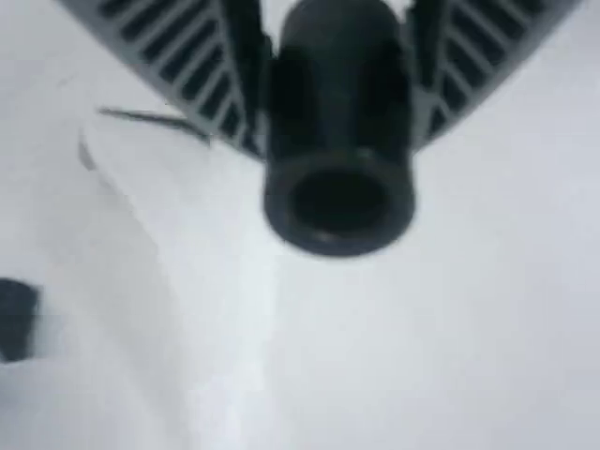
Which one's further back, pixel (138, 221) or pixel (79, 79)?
pixel (138, 221)
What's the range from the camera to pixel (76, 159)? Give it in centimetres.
22.1 centimetres
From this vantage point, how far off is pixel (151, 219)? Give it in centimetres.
23.5 centimetres
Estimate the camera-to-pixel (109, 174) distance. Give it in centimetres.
22.4 centimetres
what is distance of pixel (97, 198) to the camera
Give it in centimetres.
23.0 centimetres
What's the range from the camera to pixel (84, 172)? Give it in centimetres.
22.4 centimetres
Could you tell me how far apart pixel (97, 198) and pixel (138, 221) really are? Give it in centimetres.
2.4 centimetres
